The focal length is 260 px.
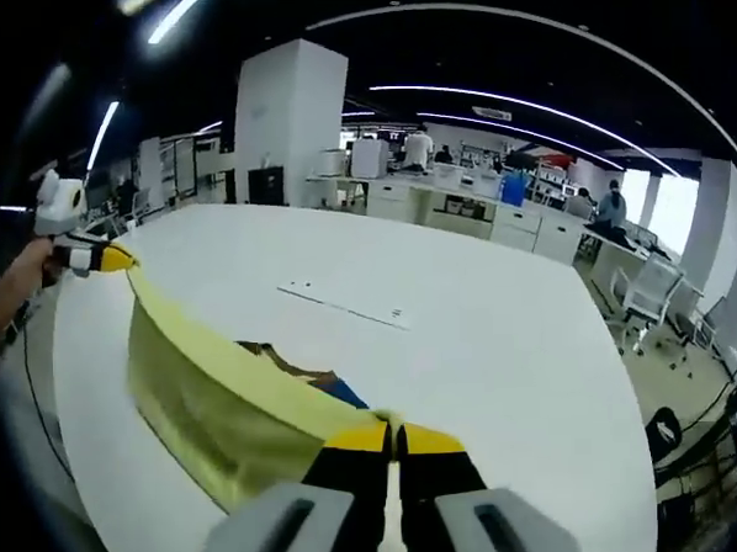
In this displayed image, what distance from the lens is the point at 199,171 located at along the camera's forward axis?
5253 millimetres

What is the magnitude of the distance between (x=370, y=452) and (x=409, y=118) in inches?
282.95

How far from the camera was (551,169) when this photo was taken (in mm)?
4413

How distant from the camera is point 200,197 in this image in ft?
18.04

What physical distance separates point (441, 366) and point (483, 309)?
191 millimetres

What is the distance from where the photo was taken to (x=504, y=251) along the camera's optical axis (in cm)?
78.4

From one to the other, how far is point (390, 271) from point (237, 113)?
3311 mm

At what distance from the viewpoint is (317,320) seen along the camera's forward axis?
427 mm

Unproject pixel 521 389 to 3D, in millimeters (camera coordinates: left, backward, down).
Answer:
(-212, -290, 155)

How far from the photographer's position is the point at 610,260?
1966 mm

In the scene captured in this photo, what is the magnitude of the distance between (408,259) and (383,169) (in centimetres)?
202.6

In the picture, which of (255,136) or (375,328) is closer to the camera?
(375,328)

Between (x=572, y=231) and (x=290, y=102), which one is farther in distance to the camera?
(x=290, y=102)

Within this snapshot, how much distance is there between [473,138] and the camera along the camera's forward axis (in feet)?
18.24

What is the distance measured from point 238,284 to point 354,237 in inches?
15.67

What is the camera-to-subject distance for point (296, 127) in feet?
8.03

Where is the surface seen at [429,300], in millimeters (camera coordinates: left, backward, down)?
(-119, -496, 46)

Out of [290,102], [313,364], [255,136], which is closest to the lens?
[313,364]

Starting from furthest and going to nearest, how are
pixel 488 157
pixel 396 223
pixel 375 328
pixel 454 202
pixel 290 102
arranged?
pixel 488 157 → pixel 454 202 → pixel 290 102 → pixel 396 223 → pixel 375 328

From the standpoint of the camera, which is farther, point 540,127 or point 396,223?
point 540,127

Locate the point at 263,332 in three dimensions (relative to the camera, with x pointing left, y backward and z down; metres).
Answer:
(0.174, -0.394, 0.088)

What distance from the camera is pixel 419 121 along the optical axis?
5892 millimetres

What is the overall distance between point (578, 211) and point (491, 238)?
97.13 inches
